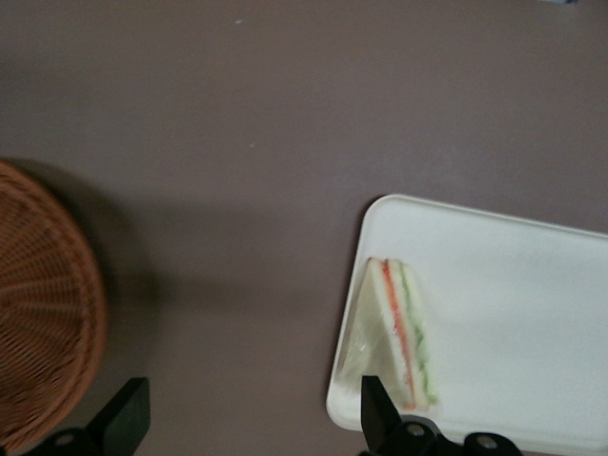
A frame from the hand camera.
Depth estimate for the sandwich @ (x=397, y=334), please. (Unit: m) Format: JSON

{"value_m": 0.364}

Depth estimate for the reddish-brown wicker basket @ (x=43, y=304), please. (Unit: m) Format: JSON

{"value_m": 0.365}

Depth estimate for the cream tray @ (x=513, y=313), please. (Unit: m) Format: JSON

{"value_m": 0.422}

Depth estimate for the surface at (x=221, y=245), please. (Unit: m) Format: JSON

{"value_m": 0.390}

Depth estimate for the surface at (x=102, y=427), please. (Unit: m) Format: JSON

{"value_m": 0.107}

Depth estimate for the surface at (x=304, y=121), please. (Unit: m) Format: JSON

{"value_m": 0.381}

